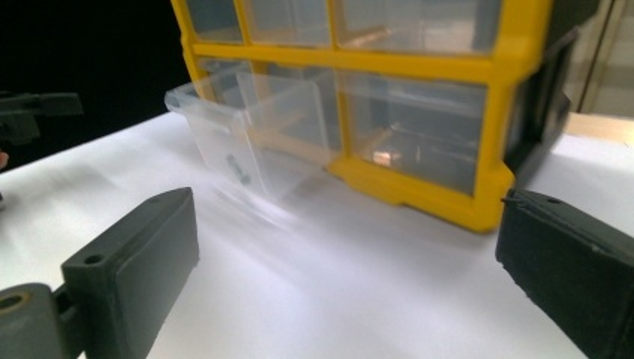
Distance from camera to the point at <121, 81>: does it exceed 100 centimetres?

no

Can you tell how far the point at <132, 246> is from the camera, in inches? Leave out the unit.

2.6

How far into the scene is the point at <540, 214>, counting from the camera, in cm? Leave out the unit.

8.0

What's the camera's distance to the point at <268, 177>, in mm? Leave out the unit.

250

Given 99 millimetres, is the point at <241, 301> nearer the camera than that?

no

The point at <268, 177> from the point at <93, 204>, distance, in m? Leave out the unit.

0.224

